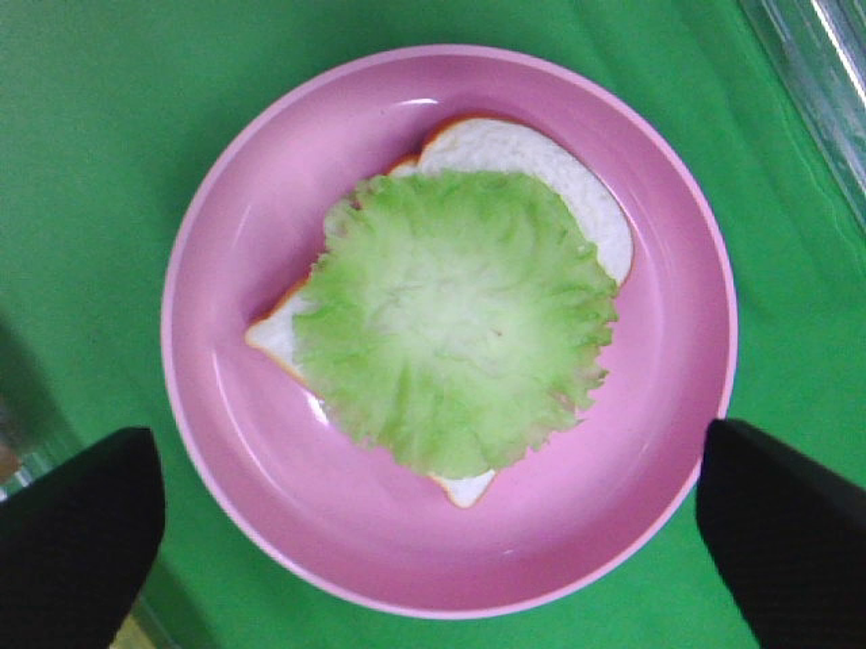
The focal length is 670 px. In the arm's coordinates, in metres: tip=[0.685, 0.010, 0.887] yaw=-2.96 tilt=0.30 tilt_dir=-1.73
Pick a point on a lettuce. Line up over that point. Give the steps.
Lettuce: at (453, 318)
Going straight down, the gripper lands at: (388, 354)
Offset right in the image ≈ 0.024 m
Offset up in the image ≈ 0.013 m
Image right, in the arm's axes = (cos(yaw), sin(yaw)) = (cos(-2.96), sin(-2.96)) = (-0.984, -0.181)
Image up, in the arm's axes = (-sin(yaw), cos(yaw)) = (0.181, -0.984)
Move = offset right × image right + offset up × image up = 0.024 × (-0.984, -0.181) + 0.013 × (0.181, -0.984) = (-0.021, -0.017) m
Goal = tip + move = (0.685, 0.010) + (-0.021, -0.017) = (0.664, -0.007) m
Distance to move = √((-0.021)² + (-0.017)²) = 0.027 m
Lined up before moving (within 0.02 m)? 0.027 ≥ 0.02, so no
